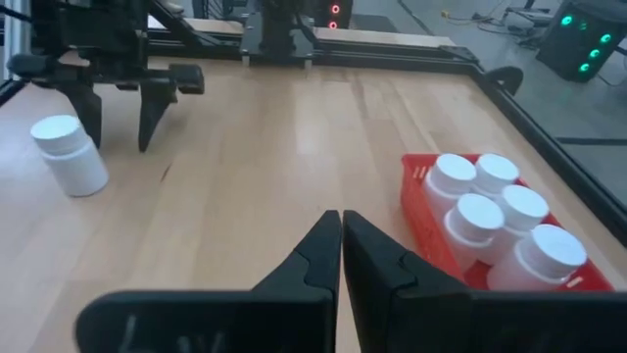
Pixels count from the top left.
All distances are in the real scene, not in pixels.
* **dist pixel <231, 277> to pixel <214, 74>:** 37.4 cm.
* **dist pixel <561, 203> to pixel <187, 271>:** 41.2 cm.
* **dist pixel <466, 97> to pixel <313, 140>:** 30.7 cm.
